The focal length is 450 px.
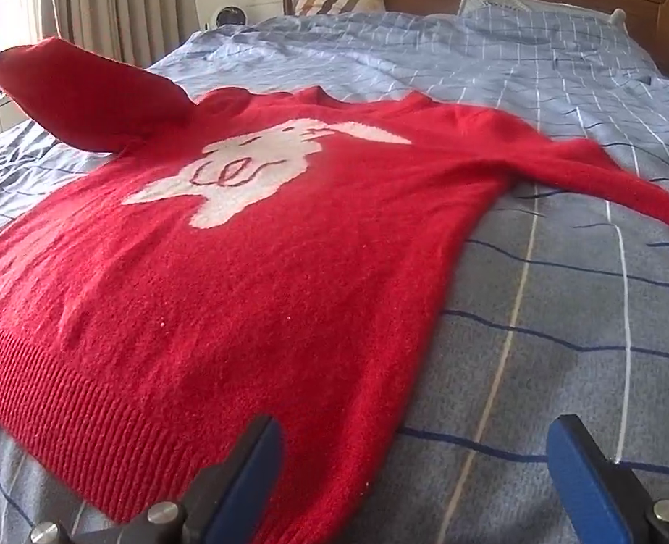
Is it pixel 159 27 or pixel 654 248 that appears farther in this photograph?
pixel 159 27

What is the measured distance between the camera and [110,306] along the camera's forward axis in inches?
7.81

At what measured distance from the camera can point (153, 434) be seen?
15.0 cm

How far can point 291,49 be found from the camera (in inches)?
41.04

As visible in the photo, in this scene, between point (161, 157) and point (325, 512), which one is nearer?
point (325, 512)

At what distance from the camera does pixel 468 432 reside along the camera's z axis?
135 millimetres

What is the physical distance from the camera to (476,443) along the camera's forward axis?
132 millimetres

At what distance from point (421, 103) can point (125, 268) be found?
1.139 feet

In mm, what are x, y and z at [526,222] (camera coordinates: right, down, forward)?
(104, -28, 226)

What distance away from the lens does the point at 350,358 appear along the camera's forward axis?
0.535 ft

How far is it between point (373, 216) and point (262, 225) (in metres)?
0.059

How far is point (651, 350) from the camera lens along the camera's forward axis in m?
0.138

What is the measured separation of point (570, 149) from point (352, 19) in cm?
127.0

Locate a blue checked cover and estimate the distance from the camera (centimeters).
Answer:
(662,387), 12.5 centimeters

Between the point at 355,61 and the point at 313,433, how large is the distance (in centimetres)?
85.2

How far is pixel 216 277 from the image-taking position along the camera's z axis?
204mm

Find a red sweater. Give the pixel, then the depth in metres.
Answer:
(235,272), 0.203 metres

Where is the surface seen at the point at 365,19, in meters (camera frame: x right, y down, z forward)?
(0.071, -0.843, 1.320)

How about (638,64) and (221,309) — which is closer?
(221,309)
